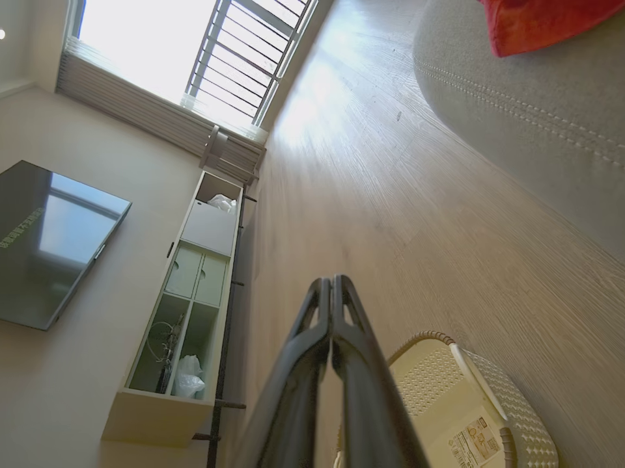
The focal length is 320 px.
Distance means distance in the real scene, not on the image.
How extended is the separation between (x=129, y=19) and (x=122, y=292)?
265.5 centimetres

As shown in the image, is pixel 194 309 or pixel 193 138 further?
pixel 193 138

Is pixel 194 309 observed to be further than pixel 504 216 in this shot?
Yes

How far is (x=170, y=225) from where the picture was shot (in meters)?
2.47

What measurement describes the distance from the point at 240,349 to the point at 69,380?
0.75 metres

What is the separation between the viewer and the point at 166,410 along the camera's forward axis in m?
1.23

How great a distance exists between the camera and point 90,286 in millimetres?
1808

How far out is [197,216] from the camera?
2.18m

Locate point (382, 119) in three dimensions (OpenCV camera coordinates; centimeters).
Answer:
(25.9, -42.5, 117.8)

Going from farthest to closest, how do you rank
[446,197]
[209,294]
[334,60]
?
1. [334,60]
2. [209,294]
3. [446,197]

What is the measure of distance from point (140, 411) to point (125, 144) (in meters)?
2.56

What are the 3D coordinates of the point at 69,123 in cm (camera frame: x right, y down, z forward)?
(-212.7, -97.2, 286.8)

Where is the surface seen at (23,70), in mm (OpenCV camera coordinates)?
(-2601, -1477, 2912)

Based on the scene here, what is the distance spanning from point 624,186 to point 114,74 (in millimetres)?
3711

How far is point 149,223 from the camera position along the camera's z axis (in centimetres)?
238.8

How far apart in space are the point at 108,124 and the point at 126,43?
789 mm

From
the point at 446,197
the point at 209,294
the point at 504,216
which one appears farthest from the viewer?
the point at 209,294

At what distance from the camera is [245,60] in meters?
3.27

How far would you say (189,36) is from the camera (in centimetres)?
312.3

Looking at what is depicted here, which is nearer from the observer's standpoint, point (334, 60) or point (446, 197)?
point (446, 197)

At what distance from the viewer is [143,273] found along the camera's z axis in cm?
203.6

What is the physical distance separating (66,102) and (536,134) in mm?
3987

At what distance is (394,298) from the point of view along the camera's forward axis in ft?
2.52
